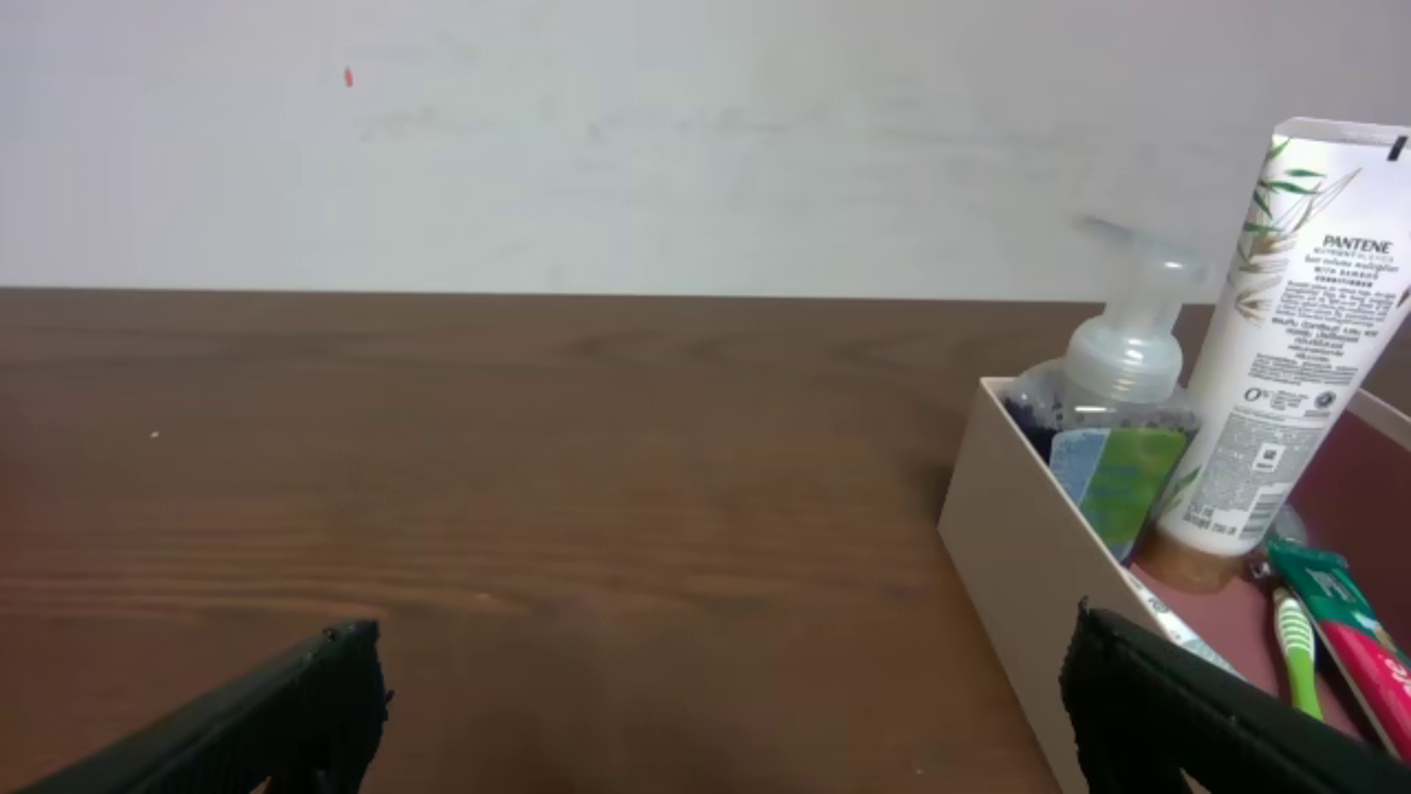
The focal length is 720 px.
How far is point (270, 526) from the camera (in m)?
0.350
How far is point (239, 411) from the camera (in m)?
0.434
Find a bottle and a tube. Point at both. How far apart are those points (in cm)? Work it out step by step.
Bottle: at (1099, 409), depth ≈ 28.9 cm
Tube: at (1310, 312), depth ≈ 27.5 cm
Offset across the image ≈ 8.4 cm
Depth offset = 28.9 − 27.5 = 1.4 cm
Distance = √(offset across the image² + depth offset²) = √(8.4² + 1.4²) = 8.5 cm
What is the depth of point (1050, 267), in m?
0.637
